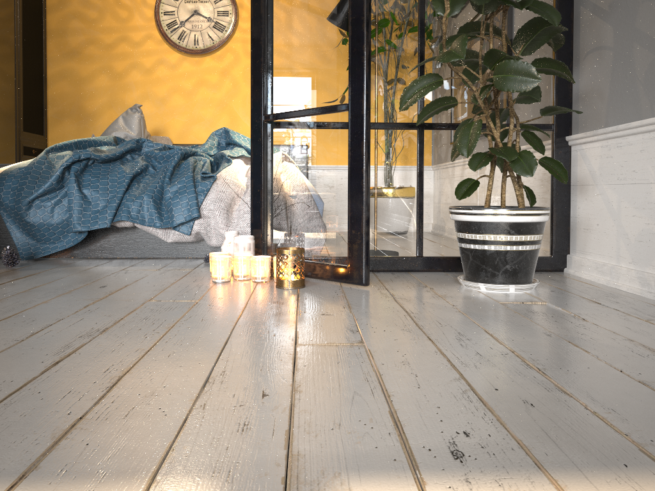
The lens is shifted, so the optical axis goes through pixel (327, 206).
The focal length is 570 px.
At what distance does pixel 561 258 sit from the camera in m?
2.49

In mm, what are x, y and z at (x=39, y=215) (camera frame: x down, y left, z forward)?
(41, 1409, 2773)

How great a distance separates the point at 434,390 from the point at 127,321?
2.89 feet

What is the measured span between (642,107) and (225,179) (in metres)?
1.87

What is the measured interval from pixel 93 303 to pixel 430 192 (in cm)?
143

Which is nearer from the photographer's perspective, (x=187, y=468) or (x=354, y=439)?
(x=187, y=468)

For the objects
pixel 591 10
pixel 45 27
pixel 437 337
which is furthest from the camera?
pixel 45 27

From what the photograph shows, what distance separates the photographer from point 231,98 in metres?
5.06

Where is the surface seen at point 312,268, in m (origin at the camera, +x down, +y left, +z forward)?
(0.24, 0.06, 2.20)

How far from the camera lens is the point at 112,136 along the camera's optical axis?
3.40 meters

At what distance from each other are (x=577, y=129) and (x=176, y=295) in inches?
70.2

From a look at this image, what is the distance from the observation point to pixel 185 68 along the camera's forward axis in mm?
5036

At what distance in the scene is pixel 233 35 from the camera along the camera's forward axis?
5.05 metres

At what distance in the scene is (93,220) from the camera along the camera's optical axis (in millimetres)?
2748

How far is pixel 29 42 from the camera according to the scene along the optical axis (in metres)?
4.66

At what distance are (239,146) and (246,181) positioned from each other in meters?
0.36

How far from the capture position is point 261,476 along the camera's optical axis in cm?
68

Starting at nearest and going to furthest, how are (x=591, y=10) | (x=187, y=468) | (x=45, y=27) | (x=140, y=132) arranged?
(x=187, y=468)
(x=591, y=10)
(x=140, y=132)
(x=45, y=27)

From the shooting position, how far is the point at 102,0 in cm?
500

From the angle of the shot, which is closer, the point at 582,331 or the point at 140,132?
the point at 582,331

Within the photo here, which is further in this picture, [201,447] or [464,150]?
[464,150]

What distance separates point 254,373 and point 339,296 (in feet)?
2.72

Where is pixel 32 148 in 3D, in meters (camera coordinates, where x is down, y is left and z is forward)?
(-0.49, 2.46, 4.72)
